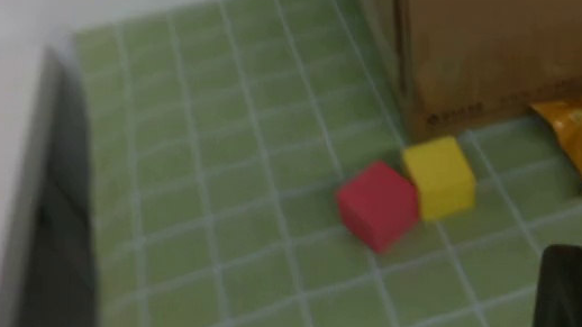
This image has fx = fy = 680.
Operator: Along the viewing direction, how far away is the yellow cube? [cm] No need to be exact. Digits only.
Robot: 42
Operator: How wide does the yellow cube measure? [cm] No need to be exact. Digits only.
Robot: 4
